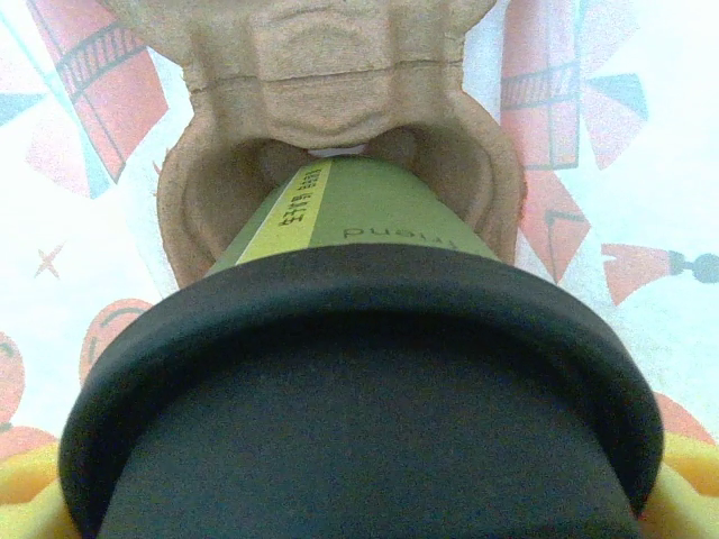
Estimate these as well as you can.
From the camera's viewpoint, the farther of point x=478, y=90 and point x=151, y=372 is point x=478, y=90.
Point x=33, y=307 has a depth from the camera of 0.18 m.
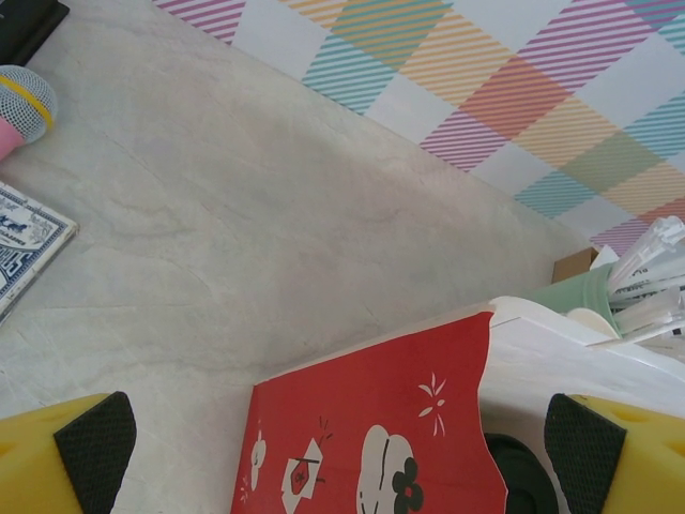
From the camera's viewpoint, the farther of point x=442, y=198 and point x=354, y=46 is point x=442, y=198.
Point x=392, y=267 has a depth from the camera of 0.47 m.
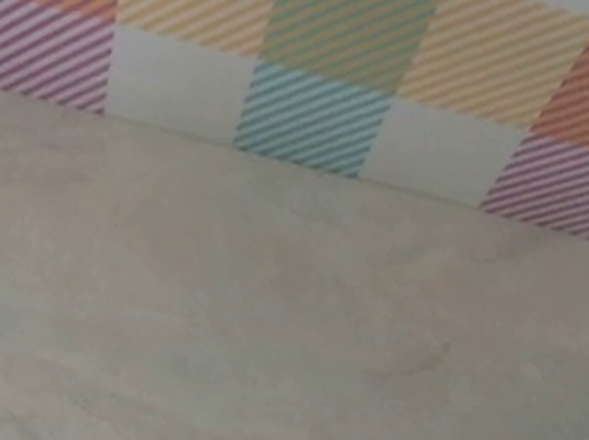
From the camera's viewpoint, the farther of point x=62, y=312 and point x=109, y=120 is point x=109, y=120.
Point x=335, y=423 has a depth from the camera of 0.49 m.
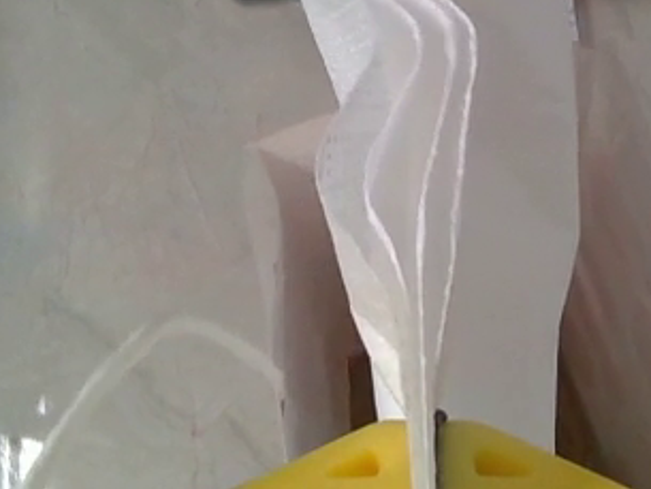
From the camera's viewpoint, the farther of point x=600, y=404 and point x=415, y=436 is point x=600, y=404.
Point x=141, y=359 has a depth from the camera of 0.50 m.
